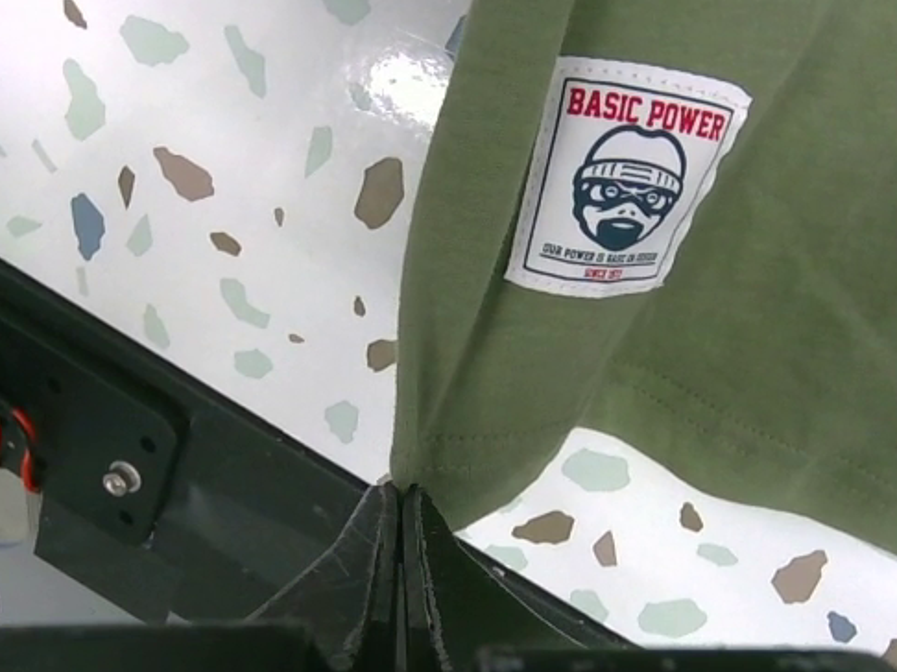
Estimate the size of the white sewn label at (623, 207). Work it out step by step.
Physical span ≈ 4.9 cm
Edges: (603, 295), (655, 68)
Apparent span = sqrt((655 - 603)^2 + (295 - 68)^2) = 233 px
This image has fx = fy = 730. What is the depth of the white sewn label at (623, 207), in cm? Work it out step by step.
Depth = focal length * physical span / apparent span = 730 * 4.9 / 233 = 15.4 cm
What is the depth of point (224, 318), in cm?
23.2
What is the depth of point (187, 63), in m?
0.20
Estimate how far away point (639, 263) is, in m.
0.17
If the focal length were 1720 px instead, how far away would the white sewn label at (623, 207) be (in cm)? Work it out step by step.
Depth = focal length * physical span / apparent span = 1720 * 4.9 / 233 = 36.2 cm
